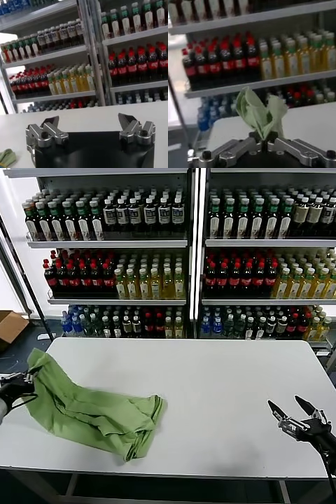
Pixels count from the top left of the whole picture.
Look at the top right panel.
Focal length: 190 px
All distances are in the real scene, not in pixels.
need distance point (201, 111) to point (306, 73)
666 mm

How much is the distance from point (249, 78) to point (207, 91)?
240 mm

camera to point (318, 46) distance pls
983 mm

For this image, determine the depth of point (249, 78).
1029 mm

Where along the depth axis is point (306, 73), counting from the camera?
1020 mm

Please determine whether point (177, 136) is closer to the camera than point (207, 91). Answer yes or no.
No

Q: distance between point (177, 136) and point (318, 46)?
1572 mm

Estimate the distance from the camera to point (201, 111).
1161 mm

